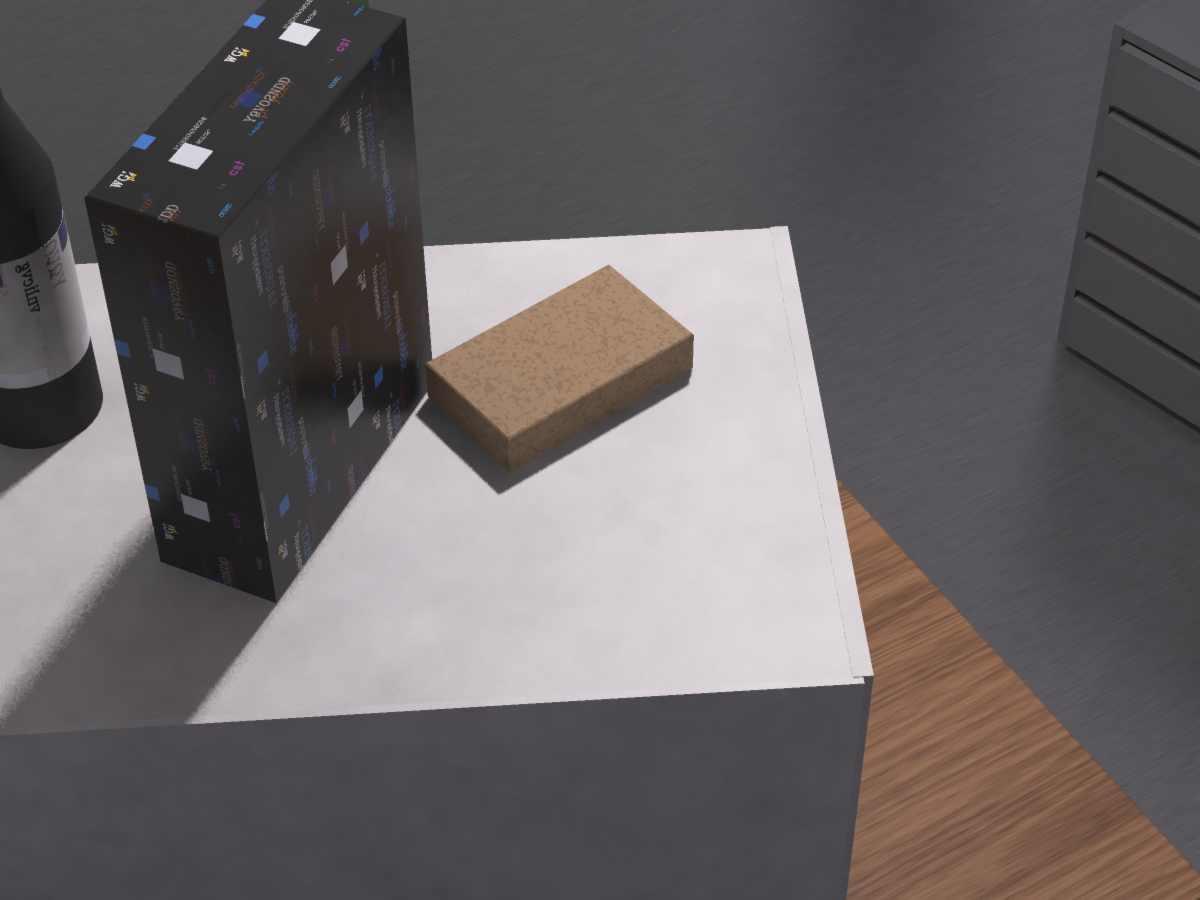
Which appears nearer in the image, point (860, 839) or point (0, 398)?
point (0, 398)

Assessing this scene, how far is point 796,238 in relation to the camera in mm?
2933

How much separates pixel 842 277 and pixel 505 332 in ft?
5.838

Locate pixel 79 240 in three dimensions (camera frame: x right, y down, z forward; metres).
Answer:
(-0.637, -0.256, 2.938)

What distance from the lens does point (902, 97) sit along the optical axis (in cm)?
312.4

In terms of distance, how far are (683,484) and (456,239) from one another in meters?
1.862

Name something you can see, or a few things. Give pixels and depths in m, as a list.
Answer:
- box [559,367]: 1.126 m

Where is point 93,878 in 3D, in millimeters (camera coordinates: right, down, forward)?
(-230, 194, 1089)

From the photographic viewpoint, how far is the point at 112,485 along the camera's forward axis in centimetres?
110.8

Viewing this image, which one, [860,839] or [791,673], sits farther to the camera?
[860,839]

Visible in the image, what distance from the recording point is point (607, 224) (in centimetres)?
295.3

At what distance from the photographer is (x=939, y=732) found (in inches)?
57.13

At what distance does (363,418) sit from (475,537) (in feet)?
0.242

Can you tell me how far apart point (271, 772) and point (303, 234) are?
23.9cm

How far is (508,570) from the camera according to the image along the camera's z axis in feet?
3.513

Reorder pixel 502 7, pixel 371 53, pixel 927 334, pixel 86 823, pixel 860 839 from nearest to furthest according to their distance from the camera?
1. pixel 371 53
2. pixel 86 823
3. pixel 860 839
4. pixel 927 334
5. pixel 502 7

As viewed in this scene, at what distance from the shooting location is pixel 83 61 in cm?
318.7

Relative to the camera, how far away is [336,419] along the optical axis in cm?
105.8
